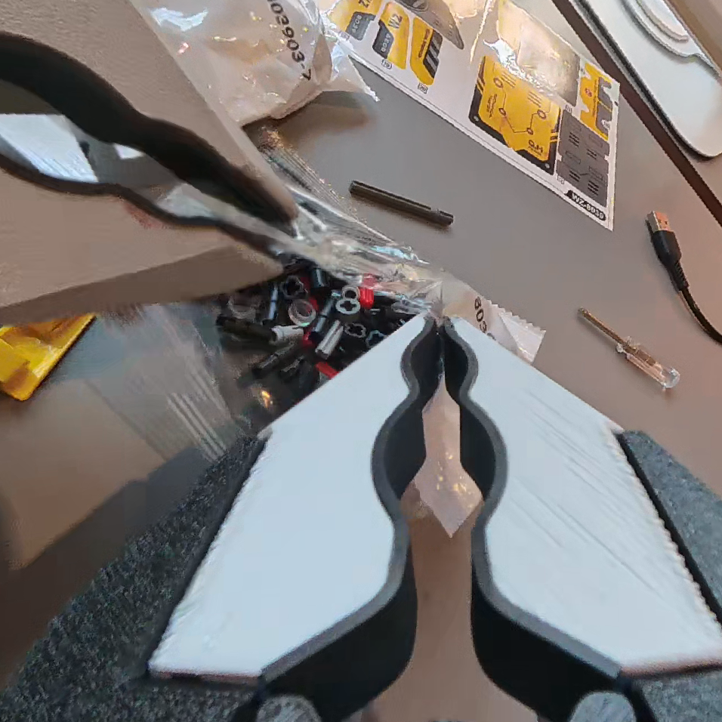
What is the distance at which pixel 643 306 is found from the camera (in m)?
0.288

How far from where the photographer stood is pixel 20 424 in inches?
6.27

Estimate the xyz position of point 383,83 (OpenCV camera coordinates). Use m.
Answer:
(0.012, -0.119, 0.268)

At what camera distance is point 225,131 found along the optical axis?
0.118 metres

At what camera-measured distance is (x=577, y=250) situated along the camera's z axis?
282 millimetres

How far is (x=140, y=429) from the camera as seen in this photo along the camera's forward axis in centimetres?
17.0

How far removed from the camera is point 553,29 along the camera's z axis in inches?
13.95

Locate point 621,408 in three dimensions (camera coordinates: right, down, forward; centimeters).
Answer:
(11.5, 2.1, 25.1)

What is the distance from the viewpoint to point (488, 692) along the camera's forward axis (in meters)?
0.177

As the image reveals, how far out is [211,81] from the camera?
0.191 m

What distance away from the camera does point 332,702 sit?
0.069 metres
